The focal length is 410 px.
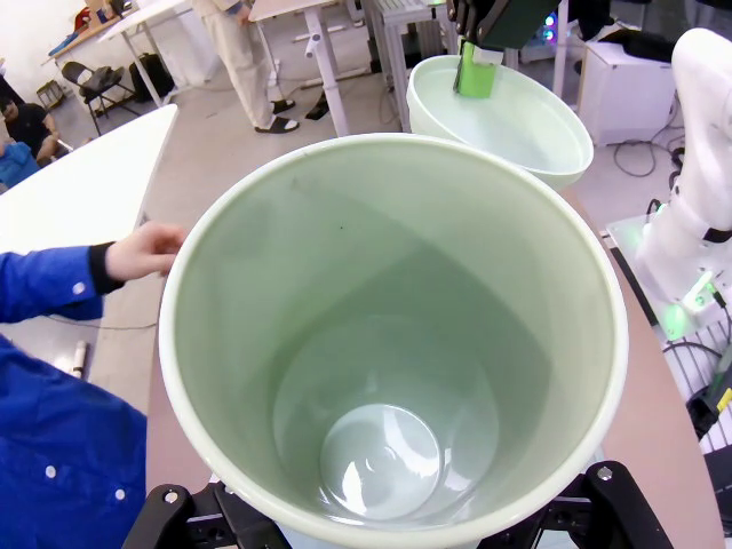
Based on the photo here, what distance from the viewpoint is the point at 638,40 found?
4.465ft

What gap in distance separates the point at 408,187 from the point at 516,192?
1.25 inches

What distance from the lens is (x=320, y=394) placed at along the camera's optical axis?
0.548 ft

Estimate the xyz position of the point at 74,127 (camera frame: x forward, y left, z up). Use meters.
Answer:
(3.625, 3.251, 1.716)

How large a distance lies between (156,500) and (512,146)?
256 millimetres

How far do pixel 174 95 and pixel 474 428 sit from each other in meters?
4.180

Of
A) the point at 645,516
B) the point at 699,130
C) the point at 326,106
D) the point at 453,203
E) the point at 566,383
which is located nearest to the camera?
the point at 645,516

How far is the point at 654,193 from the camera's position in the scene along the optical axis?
1.640 metres

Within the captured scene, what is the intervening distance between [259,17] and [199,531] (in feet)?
5.946

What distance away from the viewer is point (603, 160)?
1813 millimetres

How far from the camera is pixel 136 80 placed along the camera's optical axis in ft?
10.574

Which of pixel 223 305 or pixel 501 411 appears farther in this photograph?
pixel 501 411

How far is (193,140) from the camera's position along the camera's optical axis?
9.032 ft

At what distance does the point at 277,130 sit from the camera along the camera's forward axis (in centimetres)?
250.0

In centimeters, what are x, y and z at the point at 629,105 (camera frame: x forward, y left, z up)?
(163.3, -131.2, 86.6)

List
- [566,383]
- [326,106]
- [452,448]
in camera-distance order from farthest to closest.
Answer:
[326,106] > [452,448] > [566,383]

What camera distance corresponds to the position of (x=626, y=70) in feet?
4.759

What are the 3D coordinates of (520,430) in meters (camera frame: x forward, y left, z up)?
(0.119, -0.049, -0.047)

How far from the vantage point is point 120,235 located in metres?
0.695

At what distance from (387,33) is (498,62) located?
67.76 inches

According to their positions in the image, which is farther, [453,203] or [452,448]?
[452,448]

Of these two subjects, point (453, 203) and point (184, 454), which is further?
point (184, 454)

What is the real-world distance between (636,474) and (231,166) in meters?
2.539
